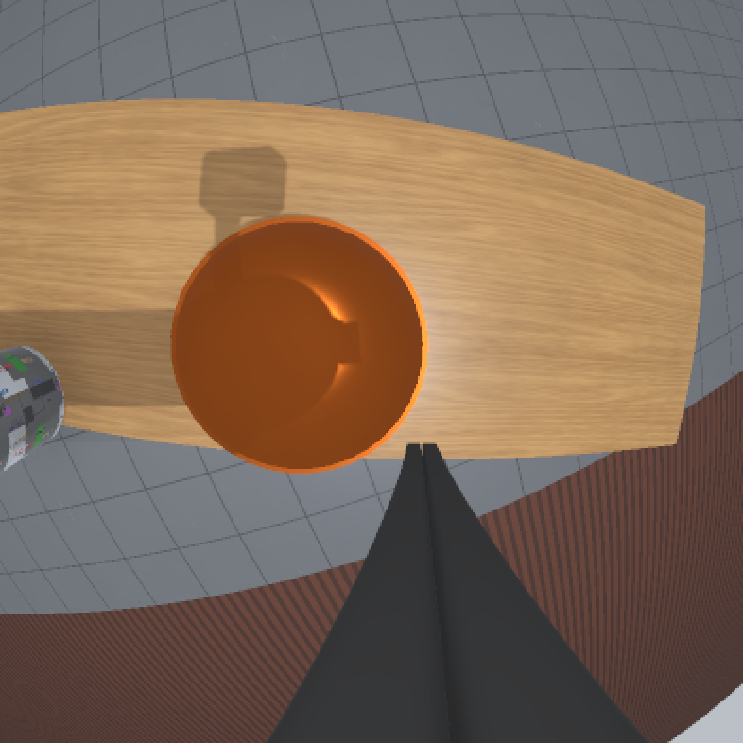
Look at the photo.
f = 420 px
Q: Is the bowl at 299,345 less than 9.1 centimeters away from the gripper tips or not? Return a boolean.
A: false
Q: What vertical jog, in the gripper's own frame, puts the fingertips in line with the surface at 471,261?
A: up by 3.5 centimeters
Q: to point at the surface at 231,125 how must the gripper move in left right and up down
A: left by 11.7 centimeters and up by 13.2 centimeters
